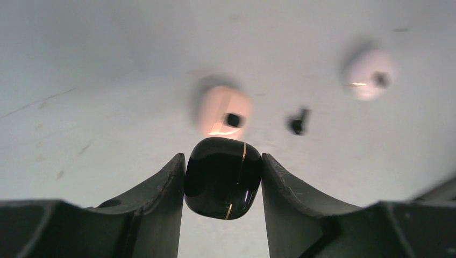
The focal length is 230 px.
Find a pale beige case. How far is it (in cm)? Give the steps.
Position in the image: (225, 101)
Opposite edges: (199, 110), (250, 114)
Size in the image = sqrt((250 - 199)^2 + (114 - 110)^2) = 51 px
Physical size: about 4.7 cm
Depth = focal length * physical size / size in the image = 230 * 4.7 / 51 = 21.2 cm
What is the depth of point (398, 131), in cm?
30.7
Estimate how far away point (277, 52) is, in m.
0.23
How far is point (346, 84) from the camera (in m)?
0.26
